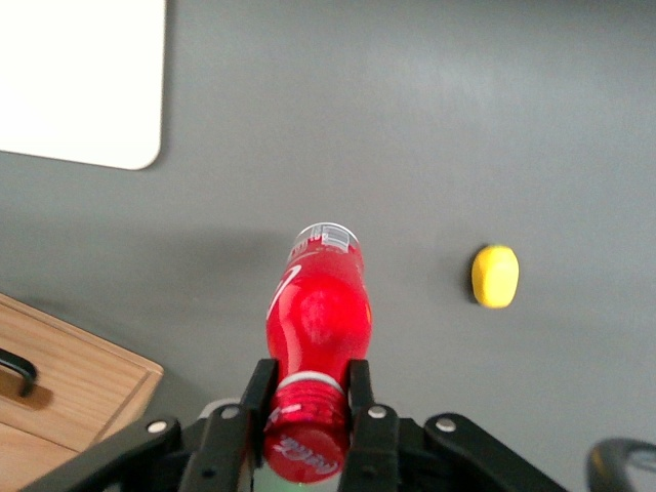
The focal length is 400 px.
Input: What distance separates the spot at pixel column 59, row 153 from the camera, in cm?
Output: 45.5 centimeters
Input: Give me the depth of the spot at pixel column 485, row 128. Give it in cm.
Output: 47.6 centimeters
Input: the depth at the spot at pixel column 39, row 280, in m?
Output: 0.494 meters
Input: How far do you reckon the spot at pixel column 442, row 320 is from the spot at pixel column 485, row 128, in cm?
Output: 25.4 centimeters
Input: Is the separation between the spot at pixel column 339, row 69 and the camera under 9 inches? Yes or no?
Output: no
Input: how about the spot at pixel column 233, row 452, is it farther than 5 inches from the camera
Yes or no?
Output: no
